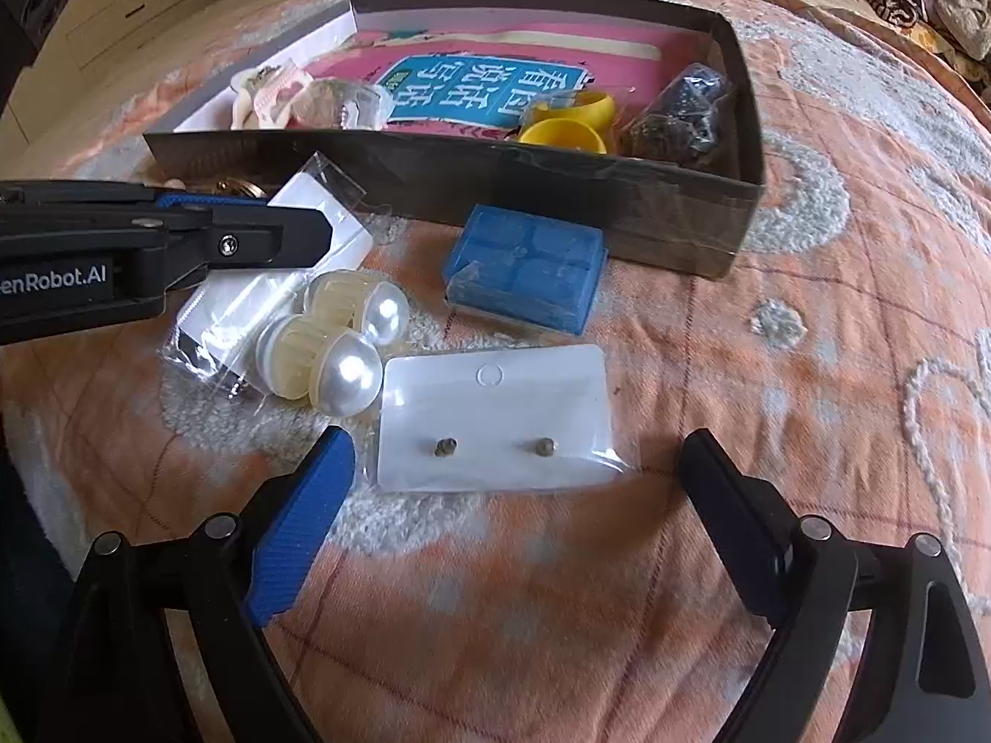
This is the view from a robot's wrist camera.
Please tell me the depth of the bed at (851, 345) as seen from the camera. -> 0.118 metres.
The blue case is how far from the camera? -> 0.125 metres.
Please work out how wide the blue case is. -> 0.043 metres.
